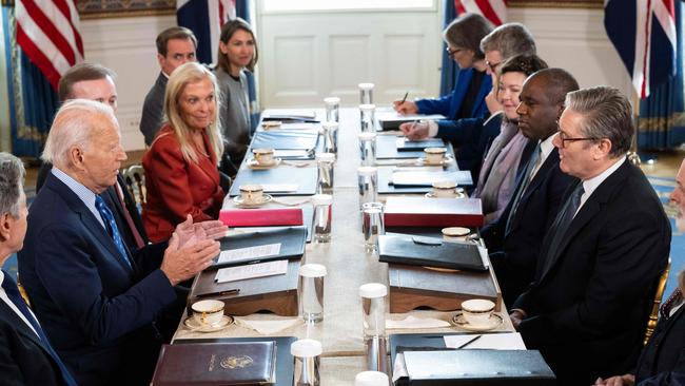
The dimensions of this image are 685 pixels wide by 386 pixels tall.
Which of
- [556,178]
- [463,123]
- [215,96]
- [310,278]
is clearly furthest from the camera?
[463,123]

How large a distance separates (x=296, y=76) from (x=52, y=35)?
247 centimetres

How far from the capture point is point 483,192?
4598 mm

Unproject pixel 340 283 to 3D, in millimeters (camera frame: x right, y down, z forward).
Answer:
(-5, 302, 3180)

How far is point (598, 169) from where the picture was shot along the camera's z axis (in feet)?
10.5

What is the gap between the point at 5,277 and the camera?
2.48 metres

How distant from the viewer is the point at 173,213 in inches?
173

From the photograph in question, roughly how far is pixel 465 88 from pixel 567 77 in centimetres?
196

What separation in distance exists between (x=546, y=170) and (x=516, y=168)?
0.51m

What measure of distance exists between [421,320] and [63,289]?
1.07 metres

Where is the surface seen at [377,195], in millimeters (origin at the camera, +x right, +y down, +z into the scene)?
(158, 12, 4258)

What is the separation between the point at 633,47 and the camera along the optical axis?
782 centimetres

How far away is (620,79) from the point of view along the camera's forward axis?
835cm

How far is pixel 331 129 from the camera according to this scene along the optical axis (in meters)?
5.11

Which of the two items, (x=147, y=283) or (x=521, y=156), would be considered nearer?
(x=147, y=283)

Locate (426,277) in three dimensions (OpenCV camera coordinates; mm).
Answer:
(264, 267, 2990)

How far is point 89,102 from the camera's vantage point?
3.19 metres

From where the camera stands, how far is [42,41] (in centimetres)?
776

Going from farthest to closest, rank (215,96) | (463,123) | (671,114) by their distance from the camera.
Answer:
1. (671,114)
2. (463,123)
3. (215,96)

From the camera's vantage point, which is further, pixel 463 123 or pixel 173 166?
pixel 463 123

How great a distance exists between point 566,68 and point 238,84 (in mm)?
3536

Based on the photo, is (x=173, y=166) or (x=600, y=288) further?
(x=173, y=166)

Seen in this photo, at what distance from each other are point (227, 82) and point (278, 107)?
3.31 meters
